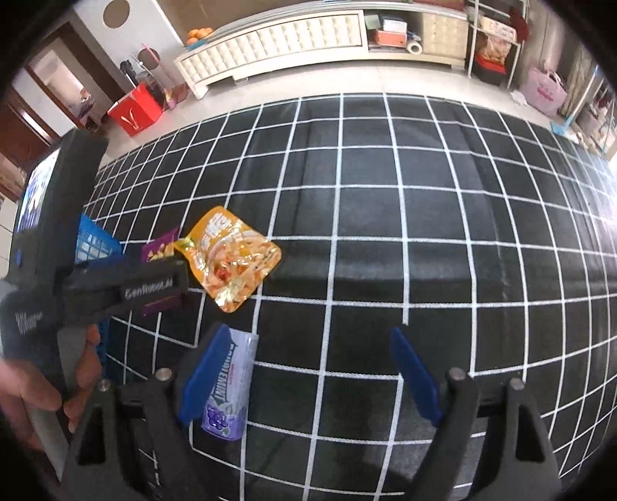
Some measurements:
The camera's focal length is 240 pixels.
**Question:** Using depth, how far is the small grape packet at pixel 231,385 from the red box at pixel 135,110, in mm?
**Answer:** 1971 mm.

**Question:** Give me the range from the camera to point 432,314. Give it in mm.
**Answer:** 146 mm.

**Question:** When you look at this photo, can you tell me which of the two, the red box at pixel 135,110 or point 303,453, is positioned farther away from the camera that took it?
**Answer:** The red box at pixel 135,110.

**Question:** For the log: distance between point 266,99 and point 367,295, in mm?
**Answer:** 1212 mm.

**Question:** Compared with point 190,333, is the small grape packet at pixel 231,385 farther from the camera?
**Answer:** No.

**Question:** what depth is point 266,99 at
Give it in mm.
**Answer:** 984 mm.

